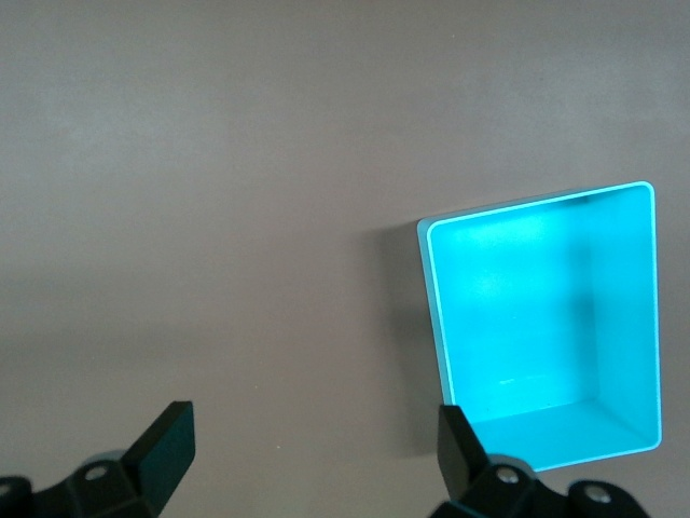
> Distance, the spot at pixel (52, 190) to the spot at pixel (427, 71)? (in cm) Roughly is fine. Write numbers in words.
forty-seven centimetres
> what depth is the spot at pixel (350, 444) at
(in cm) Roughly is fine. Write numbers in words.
fifty-nine centimetres
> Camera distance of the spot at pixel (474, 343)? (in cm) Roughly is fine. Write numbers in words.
fifty-six centimetres
